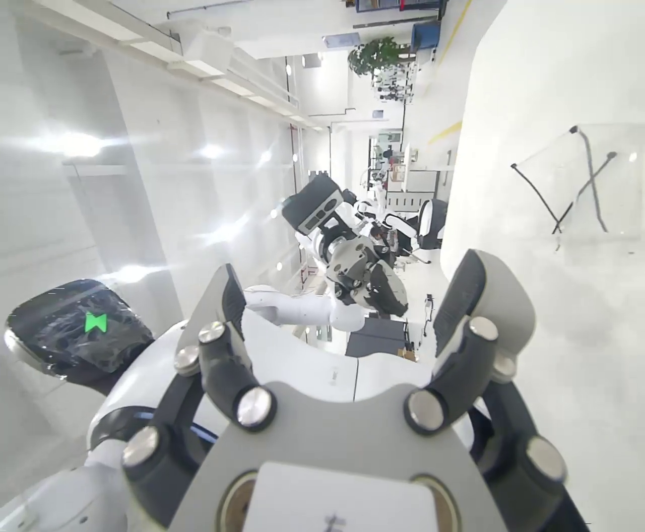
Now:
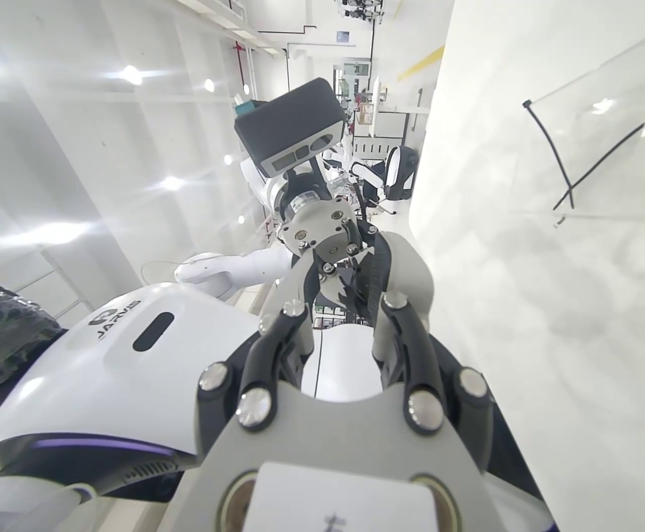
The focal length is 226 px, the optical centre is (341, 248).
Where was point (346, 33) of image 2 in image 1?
[381, 111]
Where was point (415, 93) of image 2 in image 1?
[444, 154]
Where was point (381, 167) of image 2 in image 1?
[414, 218]
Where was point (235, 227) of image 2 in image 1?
[273, 274]
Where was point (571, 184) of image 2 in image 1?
[558, 220]
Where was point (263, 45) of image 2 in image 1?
[311, 125]
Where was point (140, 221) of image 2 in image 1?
[196, 265]
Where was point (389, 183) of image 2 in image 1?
[422, 233]
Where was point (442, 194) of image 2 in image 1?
[467, 236]
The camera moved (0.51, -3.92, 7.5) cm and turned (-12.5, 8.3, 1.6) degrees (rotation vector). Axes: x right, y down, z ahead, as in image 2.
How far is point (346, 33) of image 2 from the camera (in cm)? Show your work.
In image 1: (381, 111)
Lens distortion: small
Without the rotation = (381, 111) rotated by (12.5, -8.3, -1.6) degrees = (347, 34)
Parallax in x = 347 − 346 = 1 px, too small to triangulate
Estimated depth ≈ 715.7 cm
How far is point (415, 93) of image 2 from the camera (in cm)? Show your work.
In image 1: (444, 154)
Lens distortion: small
Without the rotation = (444, 154) rotated by (12.5, -8.3, -1.6) degrees = (413, 94)
Parallax in x = 413 − 415 = -2 px, too small to triangulate
Estimated depth ≈ 310.8 cm
